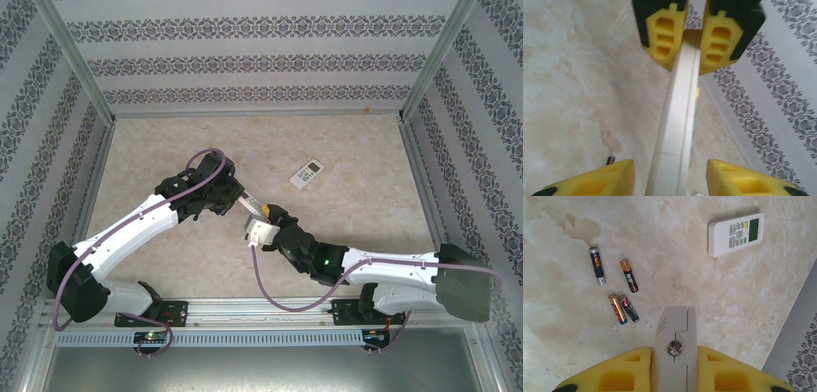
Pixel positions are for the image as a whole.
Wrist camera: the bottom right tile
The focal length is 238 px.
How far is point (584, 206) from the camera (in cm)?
24.0
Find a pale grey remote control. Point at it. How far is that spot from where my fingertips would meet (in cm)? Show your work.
Where the fingertips would meet: at (671, 358), depth ≈ 9.4 cm
Pale grey remote control: at (674, 327), depth ≈ 8.7 cm
Ahead = object depth − fingertip depth = 8.7 − 9.4 = -0.7 cm
Right of the fingertips ≈ 0.1 cm
Down from the fingertips ≈ -1.4 cm
Straight-line distance = √(ahead² + right² + down²) = √((-0.7)² + 0.1² + (-1.4)²) = 1.6 cm
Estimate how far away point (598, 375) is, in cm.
6.9
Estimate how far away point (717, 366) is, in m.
0.074
